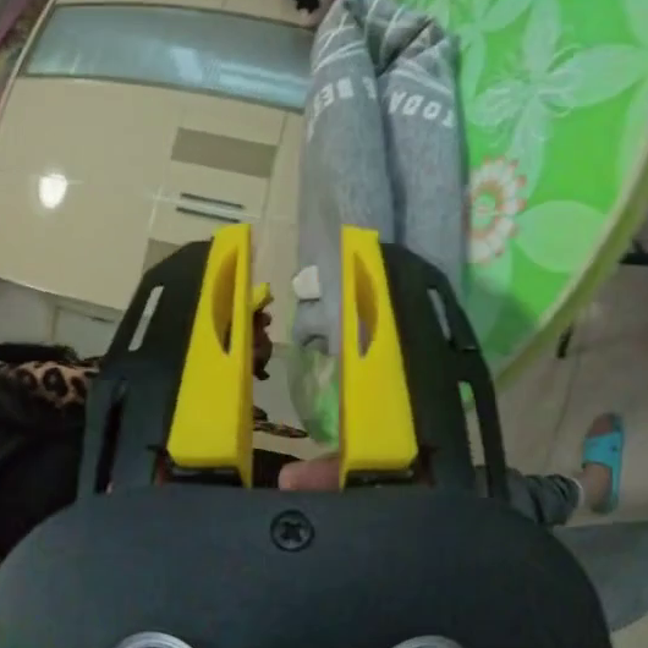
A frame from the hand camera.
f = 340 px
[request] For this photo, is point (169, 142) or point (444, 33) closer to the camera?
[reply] point (444, 33)
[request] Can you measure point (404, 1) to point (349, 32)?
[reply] 12.7 inches
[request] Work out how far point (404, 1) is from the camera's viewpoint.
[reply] 14.3 inches
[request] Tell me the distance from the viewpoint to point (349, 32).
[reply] 7.9 inches
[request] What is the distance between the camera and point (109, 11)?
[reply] 39.2 inches
